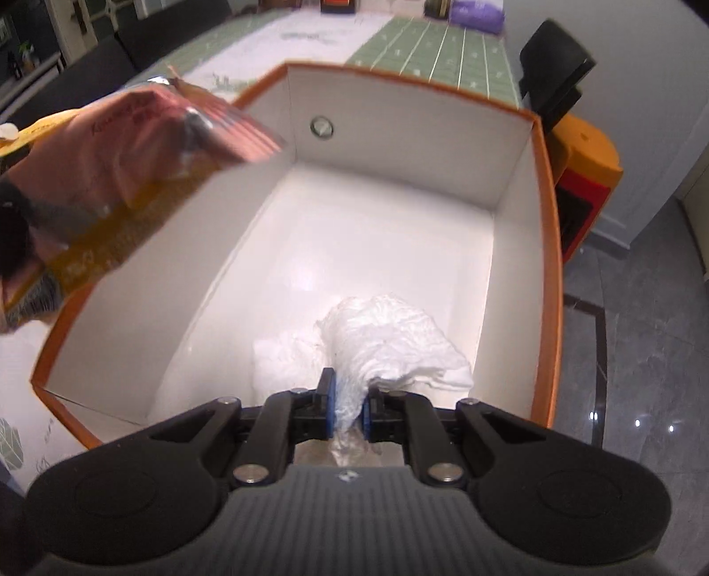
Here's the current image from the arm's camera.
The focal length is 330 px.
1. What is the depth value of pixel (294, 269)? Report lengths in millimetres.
264
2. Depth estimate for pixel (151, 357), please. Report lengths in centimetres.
19.4
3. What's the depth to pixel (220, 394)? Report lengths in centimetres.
21.5
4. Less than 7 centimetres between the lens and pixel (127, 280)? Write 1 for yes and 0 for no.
0
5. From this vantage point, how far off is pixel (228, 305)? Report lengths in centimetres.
24.7
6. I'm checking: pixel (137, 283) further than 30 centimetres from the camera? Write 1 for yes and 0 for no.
0
